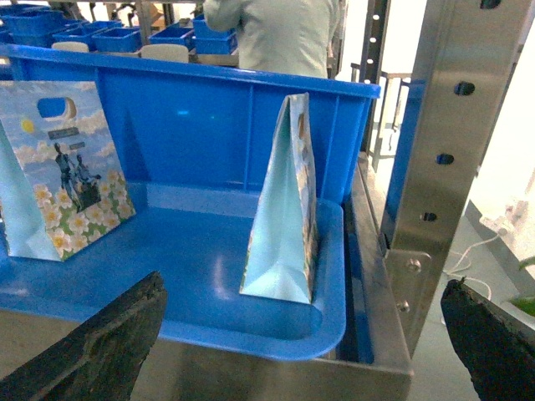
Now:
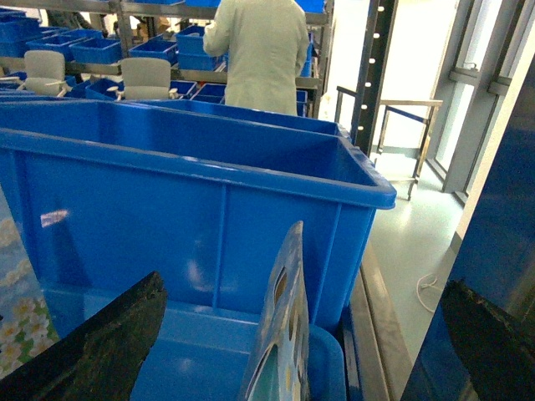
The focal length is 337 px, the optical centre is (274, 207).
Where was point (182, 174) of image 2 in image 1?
[220, 77]
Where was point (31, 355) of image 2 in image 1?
[118, 210]
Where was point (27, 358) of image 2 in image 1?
[115, 211]
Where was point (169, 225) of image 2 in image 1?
[211, 120]
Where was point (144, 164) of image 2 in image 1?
[192, 71]
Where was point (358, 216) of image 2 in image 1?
[353, 109]
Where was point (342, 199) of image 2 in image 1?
[340, 91]
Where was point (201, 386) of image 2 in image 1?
[238, 234]
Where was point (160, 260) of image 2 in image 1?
[204, 150]
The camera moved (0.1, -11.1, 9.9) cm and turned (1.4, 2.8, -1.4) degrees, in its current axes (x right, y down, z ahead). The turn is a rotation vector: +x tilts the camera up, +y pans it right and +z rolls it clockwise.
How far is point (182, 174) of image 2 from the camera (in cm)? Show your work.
Match in image 1: (220, 77)
Lens distortion: small
Corrected for the turn = (220, 77) rotated by (-1.4, -2.8, 1.4) degrees = (207, 84)
Parallax in y = 84 - 174 = -90 px
Pixels from centre = 84 - 207 = -123 px
Depth = (focal length * move down - pixels from centre * move ahead) / parallax = (337 * (-11.1) - (-123) * 9.9) / (-90) = (-3740.7 - (-1217.7)) / (-90) = -2523 / (-90) = 28.0 cm
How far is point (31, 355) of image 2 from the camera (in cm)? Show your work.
Match in image 1: (118, 210)
Lens distortion: small
Corrected for the turn = (118, 210) rotated by (-1.4, -2.8, 1.4) degrees = (97, 214)
Parallax in y = 214 - 355 = -141 px
Pixels from centre = 214 - 207 = 7 px
Depth = (focal length * move down - pixels from centre * move ahead) / parallax = (337 * (-11.1) - 7 * 9.9) / (-141) = (-3740.7 - 69.3) / (-141) = -3810 / (-141) = 27.0 cm
